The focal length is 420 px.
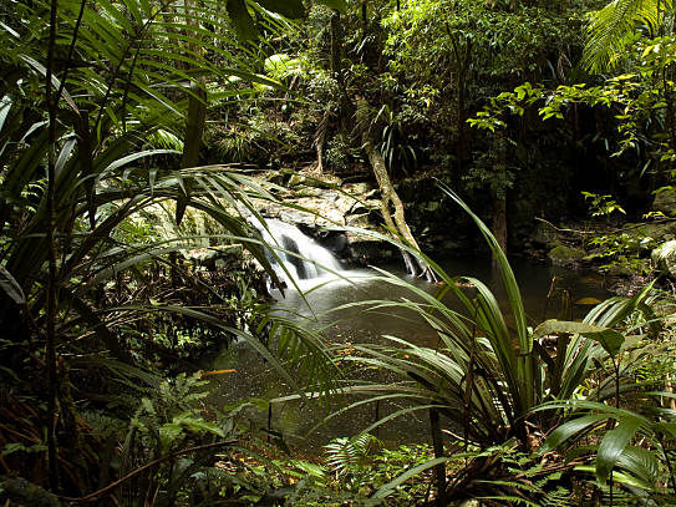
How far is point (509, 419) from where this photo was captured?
45.7 inches

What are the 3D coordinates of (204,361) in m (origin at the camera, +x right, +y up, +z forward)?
(-0.94, -0.77, 2.98)

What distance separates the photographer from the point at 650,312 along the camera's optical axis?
1.26 meters

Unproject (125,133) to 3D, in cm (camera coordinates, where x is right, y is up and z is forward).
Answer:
(-43, 24, 85)

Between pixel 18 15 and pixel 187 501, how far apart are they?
982 mm

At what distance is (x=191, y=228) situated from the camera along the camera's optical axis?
131 inches

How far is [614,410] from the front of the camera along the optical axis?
791 millimetres

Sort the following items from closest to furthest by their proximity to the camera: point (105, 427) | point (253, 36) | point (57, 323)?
point (253, 36) → point (105, 427) → point (57, 323)

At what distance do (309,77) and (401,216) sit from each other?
3.59 m

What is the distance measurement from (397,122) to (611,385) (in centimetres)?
727

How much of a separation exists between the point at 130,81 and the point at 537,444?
126 centimetres

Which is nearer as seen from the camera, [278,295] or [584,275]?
[278,295]

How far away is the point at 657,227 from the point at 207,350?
668 centimetres

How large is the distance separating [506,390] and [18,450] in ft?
3.97

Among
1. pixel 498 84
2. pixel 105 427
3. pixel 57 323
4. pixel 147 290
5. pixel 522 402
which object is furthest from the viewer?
pixel 498 84

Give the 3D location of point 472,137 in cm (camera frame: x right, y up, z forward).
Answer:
(254, 219, 790)

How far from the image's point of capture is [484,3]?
620 centimetres

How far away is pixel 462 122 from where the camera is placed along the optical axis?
7.52 meters

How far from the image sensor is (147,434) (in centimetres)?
71

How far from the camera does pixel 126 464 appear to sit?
27.7 inches

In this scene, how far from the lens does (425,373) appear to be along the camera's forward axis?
1.28m

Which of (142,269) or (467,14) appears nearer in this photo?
(142,269)

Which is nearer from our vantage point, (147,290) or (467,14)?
(147,290)
